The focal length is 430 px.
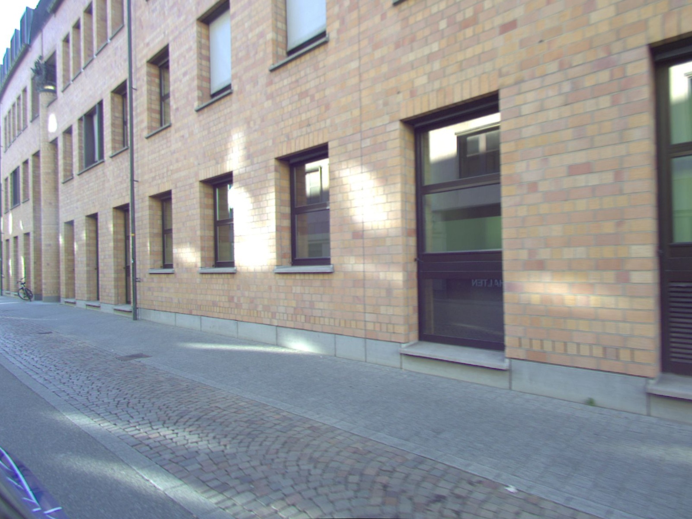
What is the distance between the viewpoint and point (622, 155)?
4183mm

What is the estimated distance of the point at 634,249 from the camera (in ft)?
13.5

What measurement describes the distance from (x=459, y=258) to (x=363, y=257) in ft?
4.87

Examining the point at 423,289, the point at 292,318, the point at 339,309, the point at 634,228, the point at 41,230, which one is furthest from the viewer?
the point at 41,230

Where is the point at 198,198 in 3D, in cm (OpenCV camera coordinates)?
(-349, -140, 1035)

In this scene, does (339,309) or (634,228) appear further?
(339,309)

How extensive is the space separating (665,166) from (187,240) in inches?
376

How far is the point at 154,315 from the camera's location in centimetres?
1205

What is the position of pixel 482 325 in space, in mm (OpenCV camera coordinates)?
(1899, 885, 5952)

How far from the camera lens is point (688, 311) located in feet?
13.4

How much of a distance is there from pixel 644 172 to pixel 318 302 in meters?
4.90

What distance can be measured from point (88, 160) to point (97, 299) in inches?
210

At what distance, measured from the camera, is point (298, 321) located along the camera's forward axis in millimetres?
7694

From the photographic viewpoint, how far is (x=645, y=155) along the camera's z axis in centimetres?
401

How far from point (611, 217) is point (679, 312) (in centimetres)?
109

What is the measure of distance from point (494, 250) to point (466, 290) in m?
0.91

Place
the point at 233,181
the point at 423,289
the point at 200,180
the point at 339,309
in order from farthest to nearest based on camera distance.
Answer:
the point at 200,180
the point at 233,181
the point at 339,309
the point at 423,289

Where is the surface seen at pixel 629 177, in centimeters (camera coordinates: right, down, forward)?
(277, -78, 411)

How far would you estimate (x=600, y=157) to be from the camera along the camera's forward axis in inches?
169

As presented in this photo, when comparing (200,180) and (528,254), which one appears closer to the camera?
(528,254)

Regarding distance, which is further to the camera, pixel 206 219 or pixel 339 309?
pixel 206 219

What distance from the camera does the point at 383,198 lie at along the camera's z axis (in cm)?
629

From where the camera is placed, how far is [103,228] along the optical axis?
1505cm
